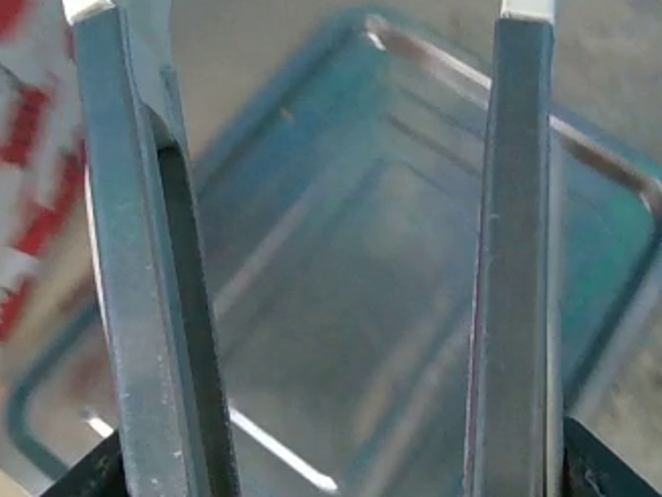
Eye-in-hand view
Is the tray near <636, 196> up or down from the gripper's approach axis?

Down.

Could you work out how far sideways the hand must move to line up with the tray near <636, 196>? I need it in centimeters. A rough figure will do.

17 cm to the right.

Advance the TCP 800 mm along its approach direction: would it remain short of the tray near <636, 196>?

No.

